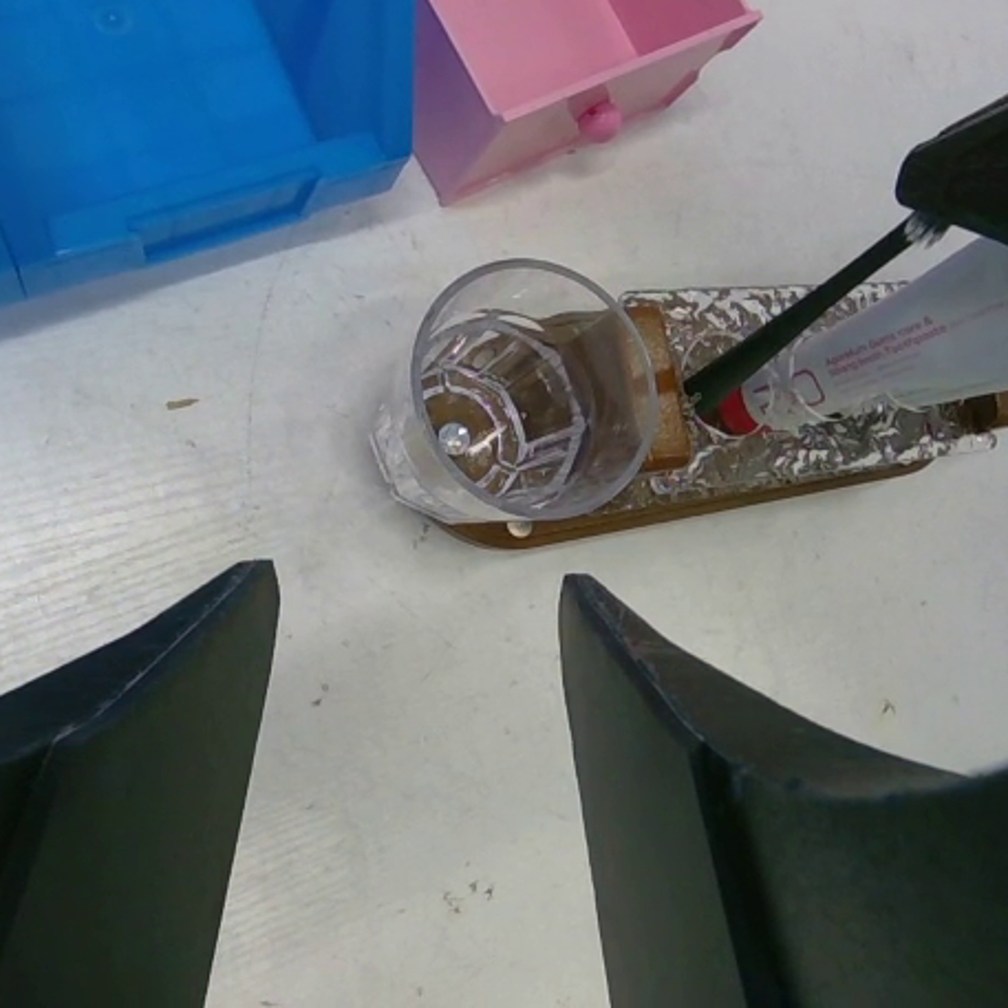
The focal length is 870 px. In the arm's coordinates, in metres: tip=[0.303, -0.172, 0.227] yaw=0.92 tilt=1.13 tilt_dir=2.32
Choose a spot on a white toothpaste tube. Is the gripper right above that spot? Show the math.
White toothpaste tube: pixel (978, 331)
Going straight down, the gripper lands at: (255, 634)
Gap right in the image ≈ 0.198 m
Gap up in the image ≈ 0.094 m
Image right, in the arm's axes = (cos(yaw), sin(yaw)) = (cos(0.92), sin(0.92)) = (0.606, 0.796)
Image up, in the arm's axes = (-sin(yaw), cos(yaw)) = (-0.796, 0.606)
Move = gap right × image right + gap up × image up = 0.198 × (0.606, 0.796) + 0.094 × (-0.796, 0.606) = (0.045, 0.215) m
Goal = tip + move = (0.303, -0.172) + (0.045, 0.215) = (0.348, 0.043) m
Length of the move = √(0.045² + 0.215²) = 0.220 m
Lined up (within 0.02 m)? 0.220 ≥ 0.02, so no
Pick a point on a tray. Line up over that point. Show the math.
Tray: pixel (570, 49)
Going straight down, the gripper lands at: (255, 634)
Gap right in the image ≈ 0.137 m
Gap up in the image ≈ 0.294 m
Image right, in the arm's axes = (cos(yaw), sin(yaw)) = (cos(0.92), sin(0.92)) = (0.606, 0.796)
Image up, in the arm's axes = (-sin(yaw), cos(yaw)) = (-0.796, 0.606)
Move = gap right × image right + gap up × image up = 0.137 × (0.606, 0.796) + 0.294 × (-0.796, 0.606) = (-0.151, 0.287) m
Goal = tip + move = (0.303, -0.172) + (-0.151, 0.287) = (0.152, 0.115) m
Length of the move = √((-0.151)² + 0.287²) = 0.324 m
Lined up to begin with (within 0.02 m)? 0.324 ≥ 0.02, so no
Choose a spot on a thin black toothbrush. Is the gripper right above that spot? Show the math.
Thin black toothbrush: pixel (812, 314)
Going straight down, the gripper lands at: (255, 634)
Gap right in the image ≈ 0.147 m
Gap up in the image ≈ 0.098 m
Image right, in the arm's axes = (cos(yaw), sin(yaw)) = (cos(0.92), sin(0.92)) = (0.606, 0.796)
Image up, in the arm's axes = (-sin(yaw), cos(yaw)) = (-0.796, 0.606)
Move = gap right × image right + gap up × image up = 0.147 × (0.606, 0.796) + 0.098 × (-0.796, 0.606) = (0.011, 0.176) m
Goal = tip + move = (0.303, -0.172) + (0.011, 0.176) = (0.314, 0.004) m
Length of the move = √(0.011² + 0.176²) = 0.176 m
Lined up (within 0.02 m)? 0.176 ≥ 0.02, so no
